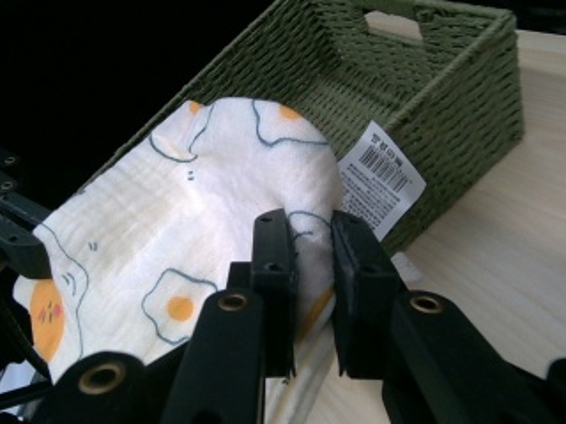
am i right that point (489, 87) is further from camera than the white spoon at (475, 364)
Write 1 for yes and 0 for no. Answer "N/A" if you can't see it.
N/A

Where in the image can you see the cloth? Answer "N/A" if you can't see it.
(186, 239)

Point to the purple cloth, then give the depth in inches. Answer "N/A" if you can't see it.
N/A

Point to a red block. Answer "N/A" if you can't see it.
N/A

Quick one: depth of point (409, 246)?
approx. 13.0 inches

